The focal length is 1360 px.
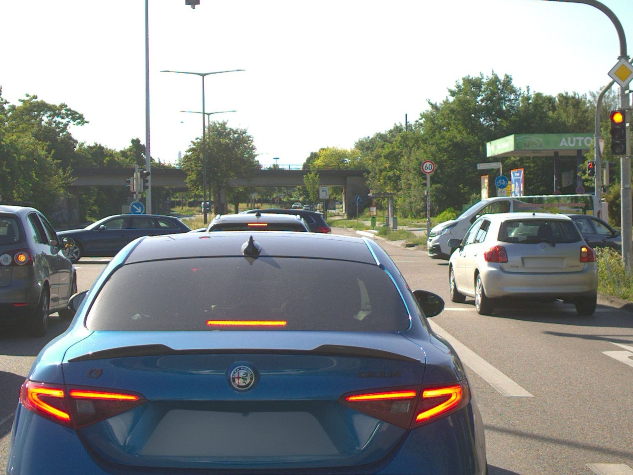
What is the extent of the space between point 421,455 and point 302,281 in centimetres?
92

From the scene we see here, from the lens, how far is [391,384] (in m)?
4.65

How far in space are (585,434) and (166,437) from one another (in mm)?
5654

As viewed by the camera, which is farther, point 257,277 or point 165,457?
point 257,277

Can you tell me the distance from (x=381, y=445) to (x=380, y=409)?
123mm

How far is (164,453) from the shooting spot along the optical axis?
461 centimetres

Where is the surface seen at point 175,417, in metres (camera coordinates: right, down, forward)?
(-0.48, 0.60, 4.59)

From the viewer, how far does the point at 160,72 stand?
201 feet

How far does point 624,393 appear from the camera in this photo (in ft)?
38.4

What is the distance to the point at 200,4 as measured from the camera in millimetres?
24415

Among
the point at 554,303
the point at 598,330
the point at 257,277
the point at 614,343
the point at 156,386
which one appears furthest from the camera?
the point at 554,303

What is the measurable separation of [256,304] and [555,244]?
1507cm

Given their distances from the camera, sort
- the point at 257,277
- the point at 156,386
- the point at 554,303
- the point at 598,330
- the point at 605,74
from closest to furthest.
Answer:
the point at 156,386 < the point at 257,277 < the point at 598,330 < the point at 554,303 < the point at 605,74

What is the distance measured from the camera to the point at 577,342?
16.3 metres

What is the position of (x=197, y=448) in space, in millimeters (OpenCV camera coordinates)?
(-404, 708, 4586)

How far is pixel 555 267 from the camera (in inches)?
764

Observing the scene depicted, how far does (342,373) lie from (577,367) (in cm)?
949

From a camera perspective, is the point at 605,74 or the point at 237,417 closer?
the point at 237,417

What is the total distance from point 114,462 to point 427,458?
1060 mm

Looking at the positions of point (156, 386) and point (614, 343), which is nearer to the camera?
point (156, 386)

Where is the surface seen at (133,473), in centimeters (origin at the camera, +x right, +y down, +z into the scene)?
(-62, 80, 460)

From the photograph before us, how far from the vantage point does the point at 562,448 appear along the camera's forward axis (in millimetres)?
8839

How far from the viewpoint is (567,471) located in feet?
26.4
